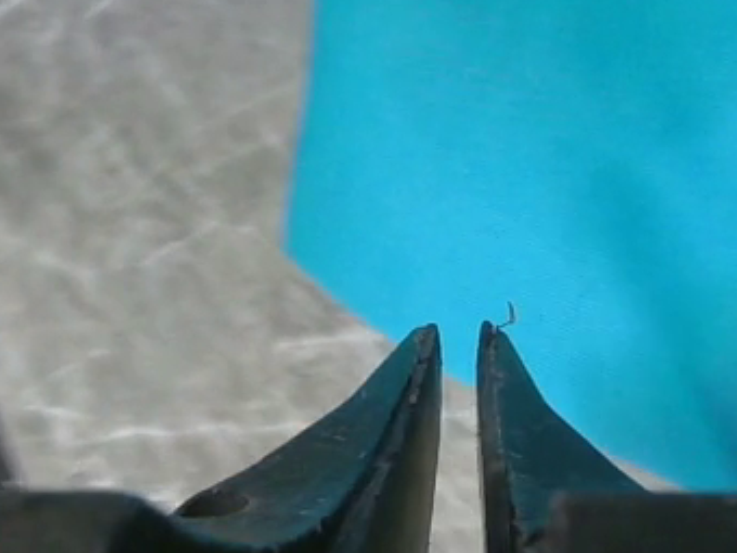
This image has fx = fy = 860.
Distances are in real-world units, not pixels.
Operator: Kindly provide the distance between the point at (699, 148) and the point at (692, 541).
Robot: 16.6 centimeters
Operator: Quick one: depth of the point at (692, 541)?
Robot: 3.2 centimeters
Operator: For this image, determine the depth of the point at (699, 148).
Robot: 18.1 centimeters
Operator: i need the depth for the point at (360, 168)
Robot: 25.2 centimeters
Operator: which is nearer, the point at (389, 105) or the point at (66, 393)
Robot: The point at (389, 105)
Operator: Compute the norm of the vector from the point at (456, 335) to the point at (506, 274).
Robot: 3.0 centimeters
